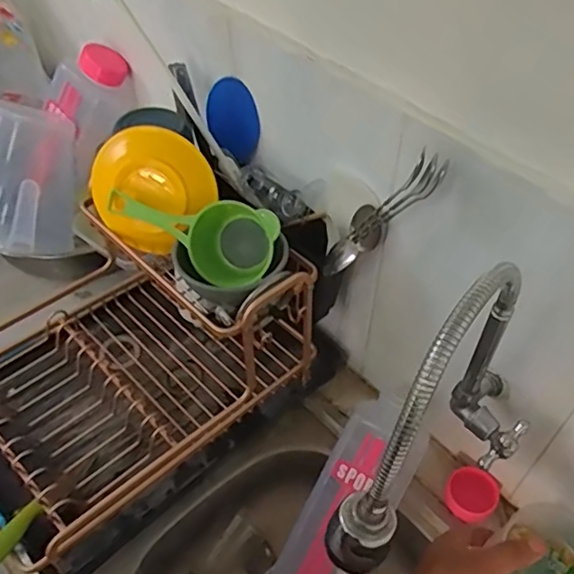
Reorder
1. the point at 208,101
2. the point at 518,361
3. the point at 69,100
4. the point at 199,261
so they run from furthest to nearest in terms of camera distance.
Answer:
the point at 69,100, the point at 208,101, the point at 199,261, the point at 518,361

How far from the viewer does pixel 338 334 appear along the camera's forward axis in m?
0.768

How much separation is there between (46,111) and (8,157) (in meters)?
0.083

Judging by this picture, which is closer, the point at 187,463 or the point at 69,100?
the point at 187,463

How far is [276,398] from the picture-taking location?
28.24 inches

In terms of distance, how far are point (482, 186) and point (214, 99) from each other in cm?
35.3

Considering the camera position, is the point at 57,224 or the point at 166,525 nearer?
the point at 166,525

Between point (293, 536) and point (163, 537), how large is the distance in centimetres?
15.1

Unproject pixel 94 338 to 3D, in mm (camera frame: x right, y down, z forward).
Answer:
(-264, 73, 801)

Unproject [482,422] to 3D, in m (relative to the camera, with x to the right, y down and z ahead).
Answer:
(0.193, 0.134, 0.530)

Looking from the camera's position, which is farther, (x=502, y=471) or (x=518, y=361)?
(x=502, y=471)

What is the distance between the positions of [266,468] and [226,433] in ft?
0.271

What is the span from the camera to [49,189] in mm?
877

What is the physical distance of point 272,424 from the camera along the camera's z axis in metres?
0.756

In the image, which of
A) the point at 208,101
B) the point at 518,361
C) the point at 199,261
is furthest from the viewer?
the point at 208,101

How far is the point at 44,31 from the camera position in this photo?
95.8 cm

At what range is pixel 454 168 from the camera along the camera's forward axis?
0.479 metres

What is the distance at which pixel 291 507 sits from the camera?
2.360ft

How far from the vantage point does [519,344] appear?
0.523 meters

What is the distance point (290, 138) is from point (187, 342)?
32.4 centimetres

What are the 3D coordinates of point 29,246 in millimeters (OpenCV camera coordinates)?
(-345, -51, 803)

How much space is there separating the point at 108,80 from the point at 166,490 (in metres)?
0.575

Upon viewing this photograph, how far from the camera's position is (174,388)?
2.454ft
